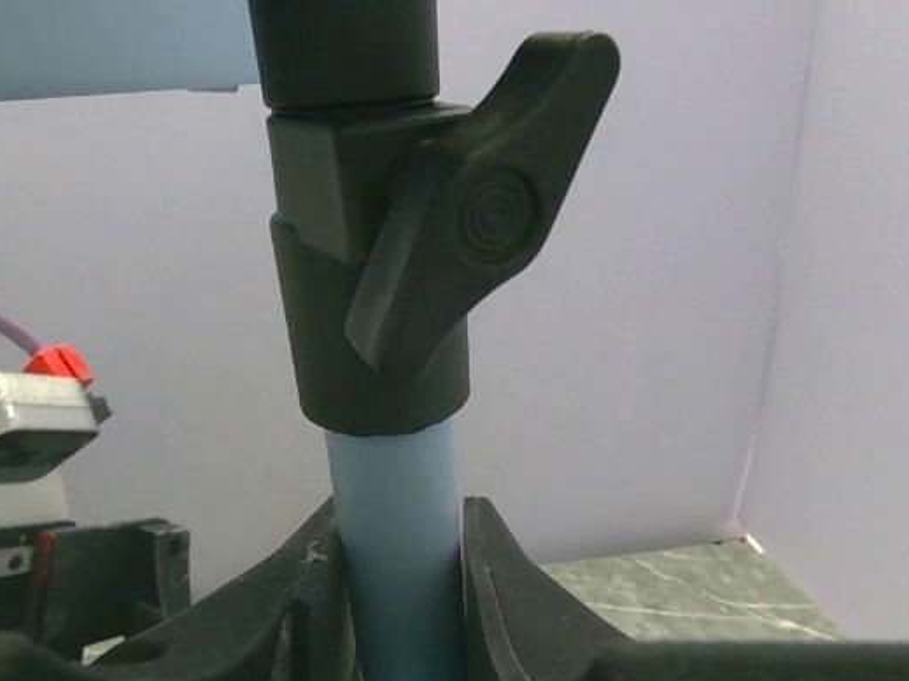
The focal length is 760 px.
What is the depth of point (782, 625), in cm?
68.5
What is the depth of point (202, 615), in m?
0.086
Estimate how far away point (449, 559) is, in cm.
12.3
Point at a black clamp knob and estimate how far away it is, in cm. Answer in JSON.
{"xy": [484, 179], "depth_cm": 8.7}
